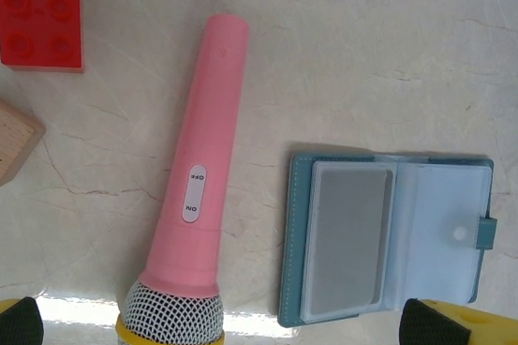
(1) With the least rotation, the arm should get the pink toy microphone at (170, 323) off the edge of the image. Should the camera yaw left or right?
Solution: right
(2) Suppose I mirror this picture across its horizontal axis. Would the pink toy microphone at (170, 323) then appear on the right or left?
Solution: left
